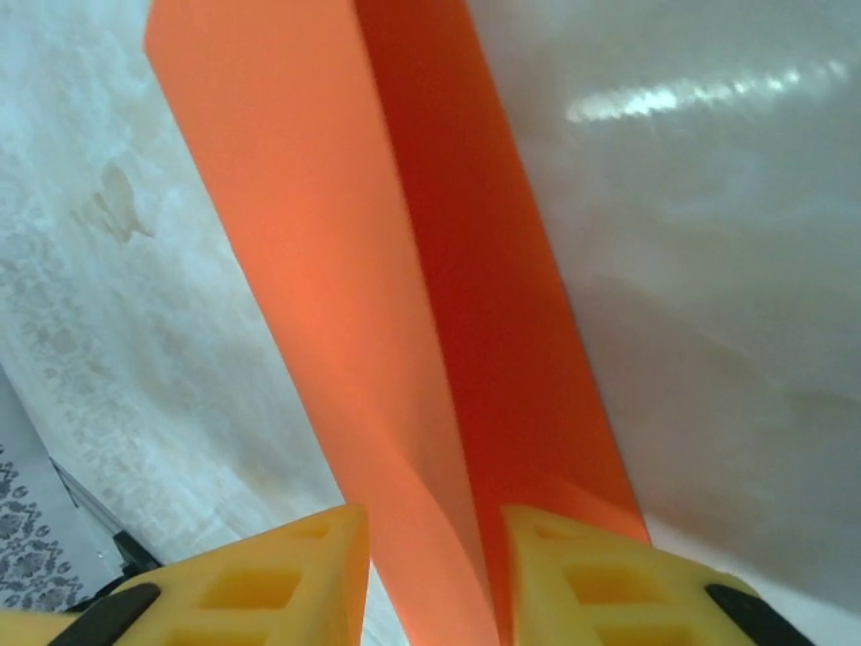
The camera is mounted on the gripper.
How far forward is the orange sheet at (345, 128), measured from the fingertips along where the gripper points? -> 3.1 cm
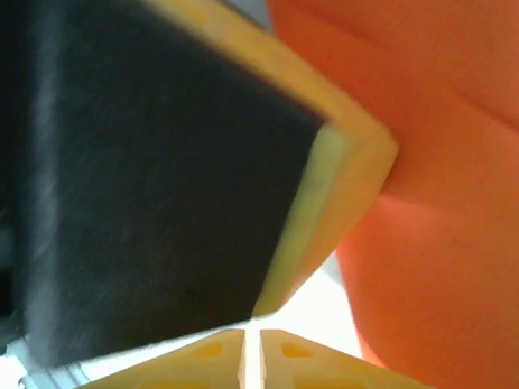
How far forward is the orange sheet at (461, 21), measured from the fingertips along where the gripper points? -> 1.1 cm
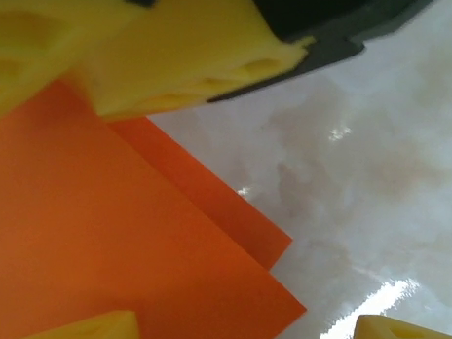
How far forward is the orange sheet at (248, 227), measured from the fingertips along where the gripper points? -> 4.1 cm
